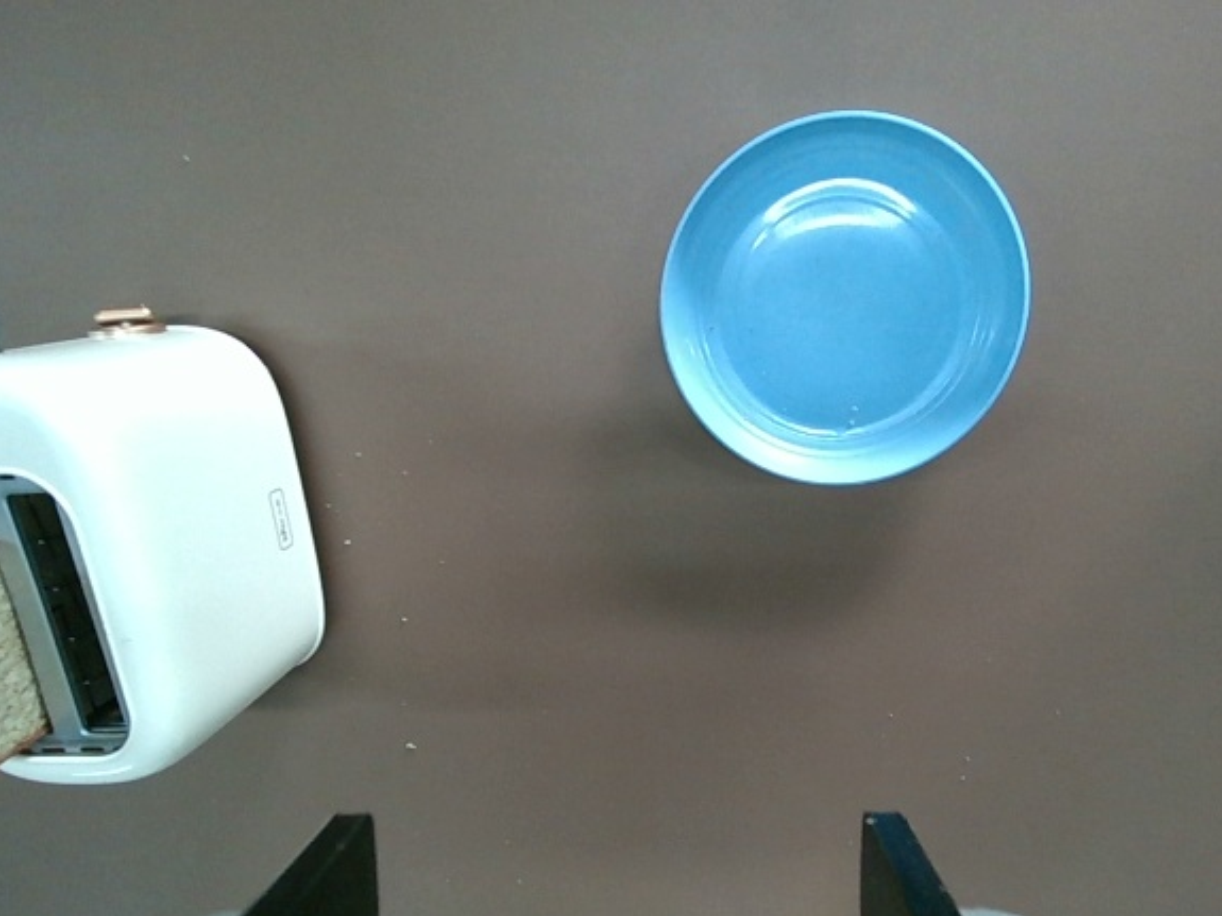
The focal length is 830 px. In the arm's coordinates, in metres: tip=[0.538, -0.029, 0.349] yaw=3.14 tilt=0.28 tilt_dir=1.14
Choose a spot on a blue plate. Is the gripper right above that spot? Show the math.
Blue plate: pixel (849, 277)
Where the gripper would land: (723, 432)
Error right in the picture ~ 0.070 m
Error up in the picture ~ 0.085 m
Picture right, in the arm's axes = (cos(yaw), sin(yaw)) = (cos(3.14), sin(3.14)) = (-1.000, 0.002)
Picture up, in the arm's axes = (-sin(yaw), cos(yaw)) = (-0.002, -1.000)
Move = error right * picture right + error up * picture up = 0.070 * (-1.000, 0.002) + 0.085 * (-0.002, -1.000) = (-0.070, -0.085) m
New position = tip + move = (0.538, -0.029) + (-0.070, -0.085) = (0.468, -0.114) m
Length of the move = sqrt((-0.070)**2 + (-0.085)**2) = 0.110 m
Lined up (within 0.02 m)? 0.110 >= 0.02, so no
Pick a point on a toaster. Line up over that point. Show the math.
Toaster: pixel (149, 532)
Where the gripper would land: (723, 432)
Error right in the picture ~ -0.273 m
Error up in the picture ~ -0.020 m
Picture right, in the arm's axes = (cos(yaw), sin(yaw)) = (cos(3.14), sin(3.14)) = (-1.000, 0.002)
Picture up, in the arm's axes = (-sin(yaw), cos(yaw)) = (-0.002, -1.000)
Move = error right * picture right + error up * picture up = -0.273 * (-1.000, 0.002) + (-0.020) * (-0.002, -1.000) = (0.273, 0.019) m
New position = tip + move = (0.538, -0.029) + (0.273, 0.019) = (0.811, -0.010) m
Length of the move = sqrt(0.273**2 + 0.019**2) = 0.274 m
Lined up already (within 0.02 m)? 0.274 >= 0.02, so no
